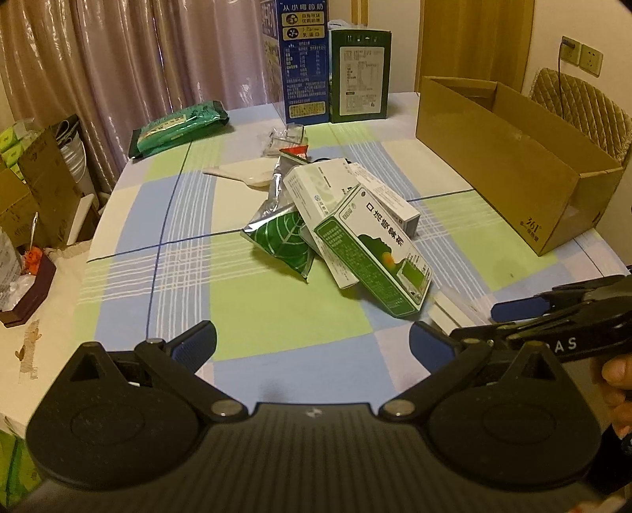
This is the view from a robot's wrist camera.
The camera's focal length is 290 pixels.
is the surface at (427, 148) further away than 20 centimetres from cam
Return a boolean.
true
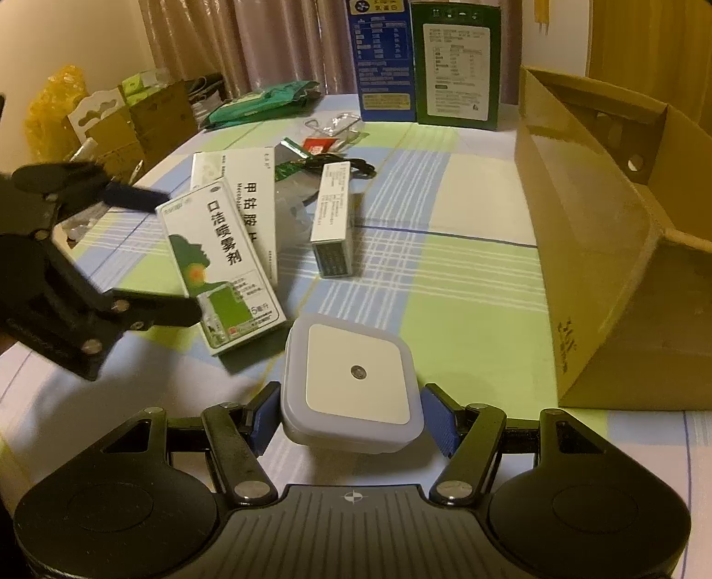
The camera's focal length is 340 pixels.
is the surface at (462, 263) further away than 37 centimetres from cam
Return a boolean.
false
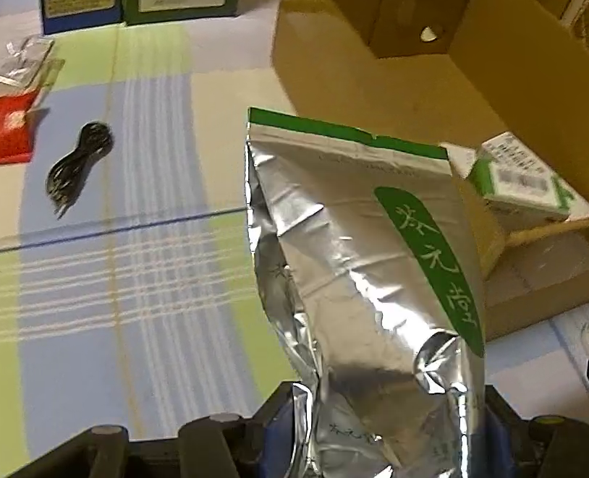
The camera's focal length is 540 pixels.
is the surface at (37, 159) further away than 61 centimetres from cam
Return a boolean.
false
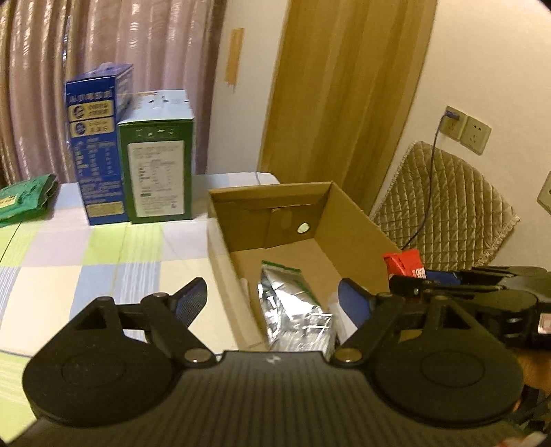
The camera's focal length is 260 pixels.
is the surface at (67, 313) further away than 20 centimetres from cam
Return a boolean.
true
